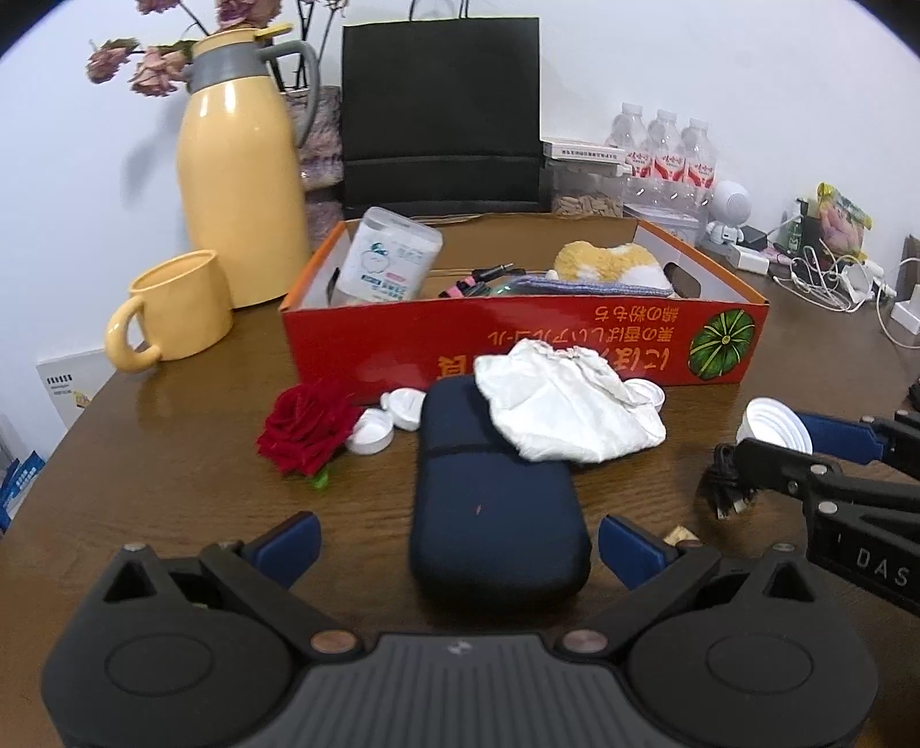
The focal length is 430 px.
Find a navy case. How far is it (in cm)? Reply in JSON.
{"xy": [499, 533], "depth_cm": 16.1}
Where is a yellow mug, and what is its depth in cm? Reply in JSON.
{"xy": [180, 302], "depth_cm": 30.5}
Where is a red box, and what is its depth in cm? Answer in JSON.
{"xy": [378, 349], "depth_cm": 24.2}
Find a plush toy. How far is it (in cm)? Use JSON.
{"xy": [579, 260], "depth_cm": 36.2}
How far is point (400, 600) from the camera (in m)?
0.167
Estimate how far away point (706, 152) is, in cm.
51.3
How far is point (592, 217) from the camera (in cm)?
41.3
